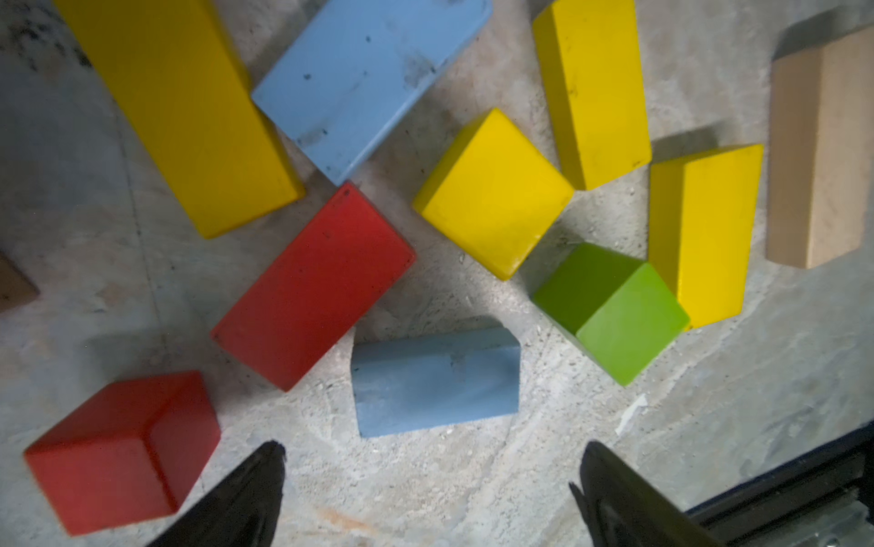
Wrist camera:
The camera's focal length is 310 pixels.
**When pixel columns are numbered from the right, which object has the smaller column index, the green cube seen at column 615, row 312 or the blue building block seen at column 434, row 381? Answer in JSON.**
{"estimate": "the green cube"}

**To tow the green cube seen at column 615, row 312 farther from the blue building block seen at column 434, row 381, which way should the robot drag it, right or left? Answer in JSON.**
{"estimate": "right"}

